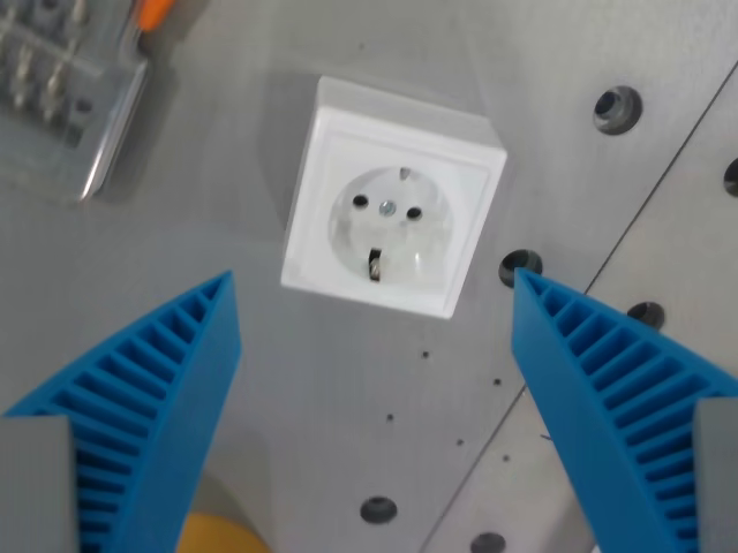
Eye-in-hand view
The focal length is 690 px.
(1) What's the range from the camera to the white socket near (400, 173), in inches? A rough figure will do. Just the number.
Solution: 9
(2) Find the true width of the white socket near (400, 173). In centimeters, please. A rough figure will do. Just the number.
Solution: 6
